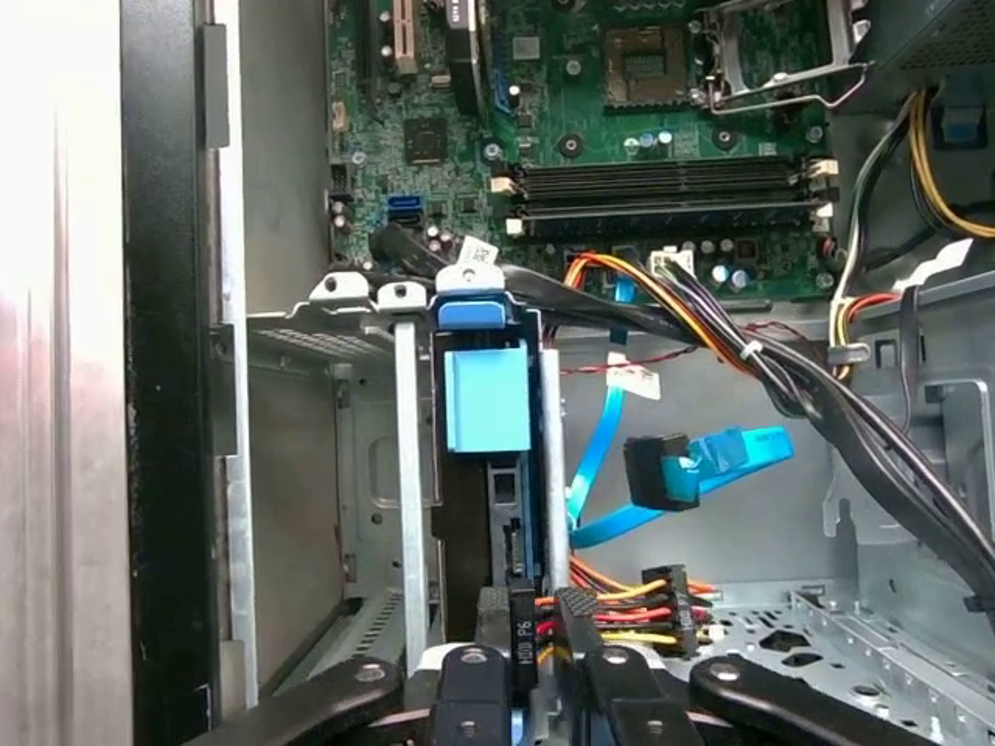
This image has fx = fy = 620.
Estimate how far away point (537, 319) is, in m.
0.17
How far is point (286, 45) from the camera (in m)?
0.25
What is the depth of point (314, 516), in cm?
26.7
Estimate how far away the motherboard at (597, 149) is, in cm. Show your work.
Real span ≈ 24.5 cm
Opposite edges: (328, 149), (829, 149)
Apparent span = 829 - 328 = 501 px
Depth = focal length · real span / apparent span = 620 · 24.5 / 501 = 30.3 cm
